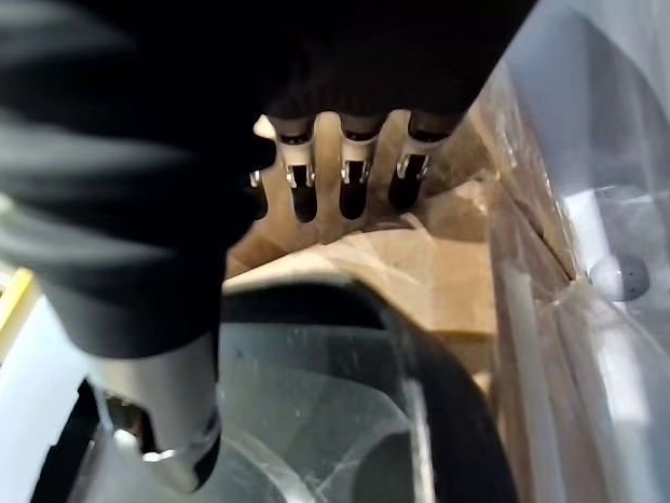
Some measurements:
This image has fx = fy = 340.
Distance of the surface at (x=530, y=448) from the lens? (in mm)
It's about 95 mm away.
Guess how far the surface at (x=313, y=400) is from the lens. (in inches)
4.9 in from the camera.
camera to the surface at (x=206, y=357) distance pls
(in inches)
About 2.6 in.
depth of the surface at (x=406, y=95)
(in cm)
It's 8.1 cm away.
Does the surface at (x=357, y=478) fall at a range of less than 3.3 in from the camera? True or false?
false
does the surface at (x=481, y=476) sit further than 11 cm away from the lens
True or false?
false
